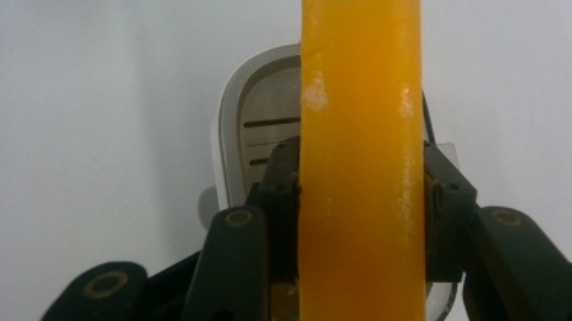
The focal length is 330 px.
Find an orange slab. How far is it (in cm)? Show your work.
Pixel: (360, 77)
Edge pixels: (300, 152), (422, 152)
Apparent size = 422 - 300 = 122 px
Real size ≈ 3.0 cm
Depth = focal length * real size / apparent size = 330 * 3.0 / 122 = 8.1 cm
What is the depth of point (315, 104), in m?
0.084
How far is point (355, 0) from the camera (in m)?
0.085
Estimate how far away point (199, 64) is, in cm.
18.6
